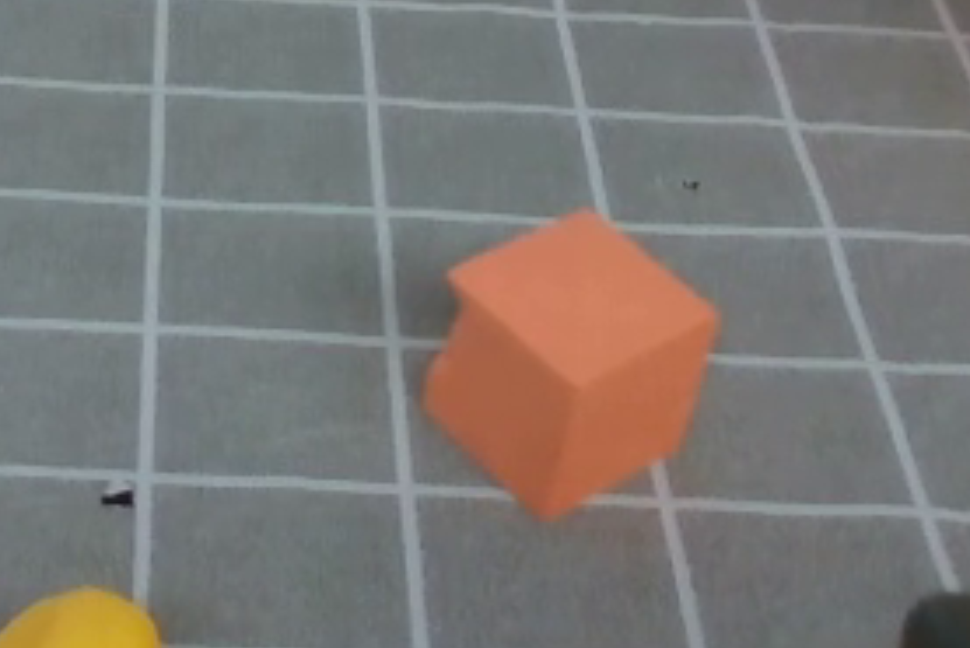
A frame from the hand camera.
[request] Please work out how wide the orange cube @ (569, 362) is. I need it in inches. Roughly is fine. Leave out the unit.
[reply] 2
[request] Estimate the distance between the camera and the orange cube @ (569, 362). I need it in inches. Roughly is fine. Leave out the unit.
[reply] 15
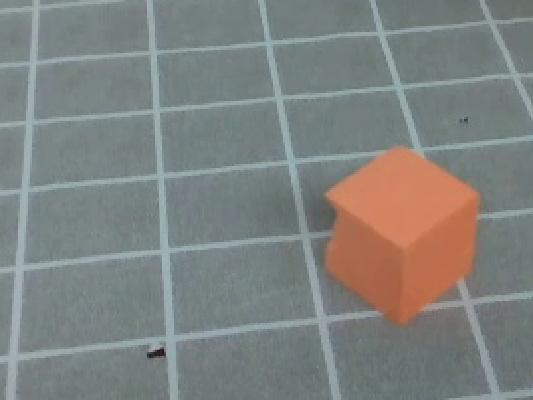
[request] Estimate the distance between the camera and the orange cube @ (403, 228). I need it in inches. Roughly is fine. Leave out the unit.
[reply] 15
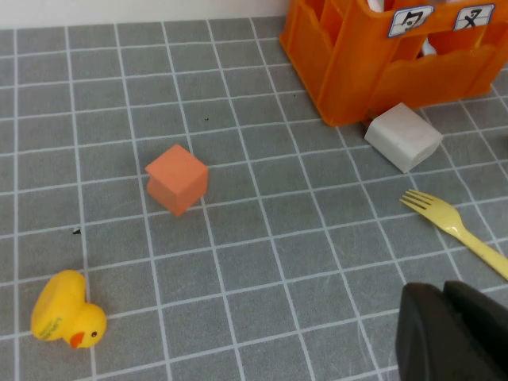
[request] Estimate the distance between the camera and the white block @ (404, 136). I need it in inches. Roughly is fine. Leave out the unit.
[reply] 18
